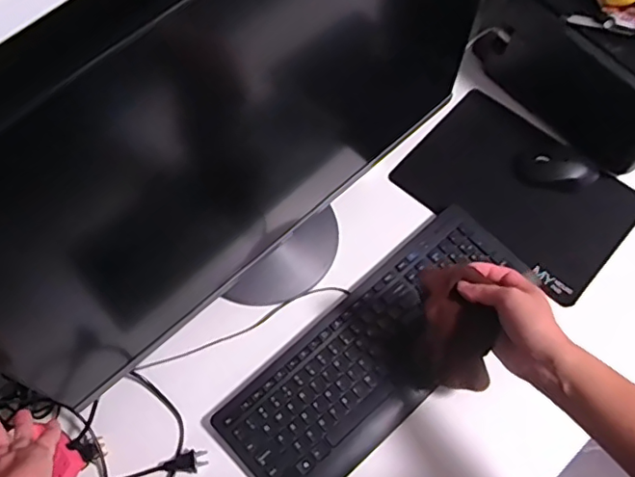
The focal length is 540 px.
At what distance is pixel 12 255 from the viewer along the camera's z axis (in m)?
0.598

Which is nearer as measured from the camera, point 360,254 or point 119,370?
point 119,370

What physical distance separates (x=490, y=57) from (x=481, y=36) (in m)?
0.039

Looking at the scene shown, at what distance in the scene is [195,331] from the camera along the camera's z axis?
0.663 meters

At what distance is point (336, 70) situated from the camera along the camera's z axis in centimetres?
82.9

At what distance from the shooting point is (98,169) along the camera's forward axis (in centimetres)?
66.5

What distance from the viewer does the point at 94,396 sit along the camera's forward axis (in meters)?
0.576

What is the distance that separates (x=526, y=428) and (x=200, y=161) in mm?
515

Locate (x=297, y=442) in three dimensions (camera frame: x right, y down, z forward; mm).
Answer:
(-23, 232, 597)

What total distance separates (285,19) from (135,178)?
309mm

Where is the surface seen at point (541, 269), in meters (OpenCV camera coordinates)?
(0.283, 0.042, 0.716)

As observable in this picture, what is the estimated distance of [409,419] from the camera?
635 mm

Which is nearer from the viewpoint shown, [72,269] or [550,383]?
[550,383]

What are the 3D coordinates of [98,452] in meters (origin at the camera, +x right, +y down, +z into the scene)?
(-0.249, 0.243, 0.582)

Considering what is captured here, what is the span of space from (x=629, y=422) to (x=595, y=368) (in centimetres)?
4.7

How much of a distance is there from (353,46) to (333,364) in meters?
0.462

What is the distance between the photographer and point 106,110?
65.4cm

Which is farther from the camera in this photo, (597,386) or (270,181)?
(270,181)

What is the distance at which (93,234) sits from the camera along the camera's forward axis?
2.196 ft

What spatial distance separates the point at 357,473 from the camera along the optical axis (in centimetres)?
60.4

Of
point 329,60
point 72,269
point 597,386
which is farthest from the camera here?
point 329,60

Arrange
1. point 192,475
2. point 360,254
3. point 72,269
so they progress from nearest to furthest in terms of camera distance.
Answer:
point 192,475
point 72,269
point 360,254

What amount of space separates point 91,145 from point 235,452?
403 mm
